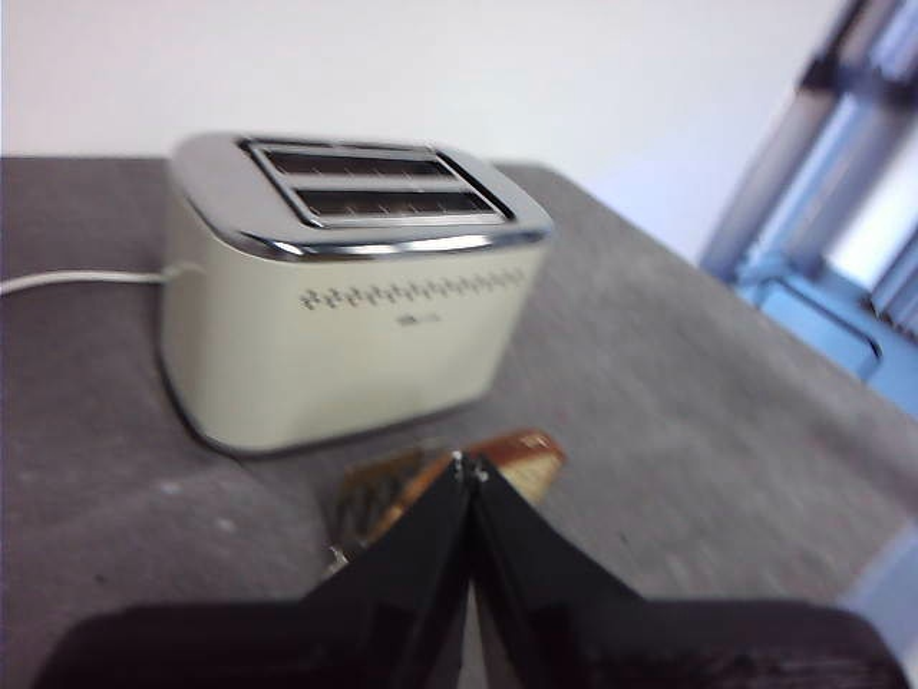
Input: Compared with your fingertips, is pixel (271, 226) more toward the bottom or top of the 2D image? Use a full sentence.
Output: Pixel (271, 226) is nearer the top of the 2D image than the fingertips.
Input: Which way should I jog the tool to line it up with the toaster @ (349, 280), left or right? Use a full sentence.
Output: Measured against the claw, the toaster @ (349, 280) lies left.
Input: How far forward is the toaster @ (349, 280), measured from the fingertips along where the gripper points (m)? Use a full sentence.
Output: To be level with the toaster @ (349, 280), the gripper must still advance 0.248 m.
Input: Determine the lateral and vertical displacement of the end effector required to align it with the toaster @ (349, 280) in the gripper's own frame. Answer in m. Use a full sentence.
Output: To center the toaster @ (349, 280) on the tool axis, the gripper moves 0.069 m to the left and 0.024 m down.
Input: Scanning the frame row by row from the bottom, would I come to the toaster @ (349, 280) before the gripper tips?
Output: No.
